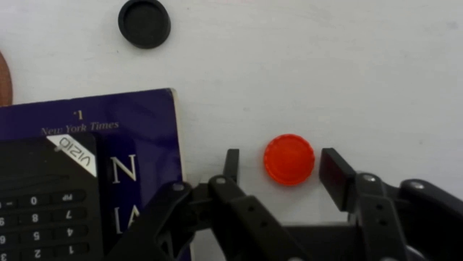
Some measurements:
Suppose the black disc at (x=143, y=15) is dragged straight away from the red token at (x=288, y=155). Which way does it move in the camera's view, left or right?
(A) right
(B) left
-> (B)
Of the two ends of the x-interval covering the red token at (x=288, y=155) and the black disc, which, right or left, is set by the black disc?
(A) right
(B) left
-> (B)
Which side edge, left or right, would the book leave the frame through if it took the shortest horizontal path out?
(A) right
(B) left
-> (B)
